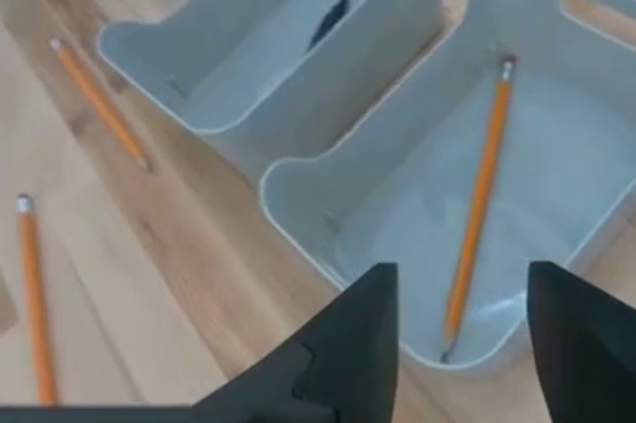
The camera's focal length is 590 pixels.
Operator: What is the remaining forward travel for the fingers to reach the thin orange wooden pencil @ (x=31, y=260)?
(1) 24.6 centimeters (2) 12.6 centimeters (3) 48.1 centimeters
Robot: (1) 24.6 centimeters
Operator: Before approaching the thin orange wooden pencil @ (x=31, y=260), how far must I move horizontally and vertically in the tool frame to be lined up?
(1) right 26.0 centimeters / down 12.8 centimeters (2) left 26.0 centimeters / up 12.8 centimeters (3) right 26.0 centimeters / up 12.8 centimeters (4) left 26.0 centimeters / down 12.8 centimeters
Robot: (4) left 26.0 centimeters / down 12.8 centimeters
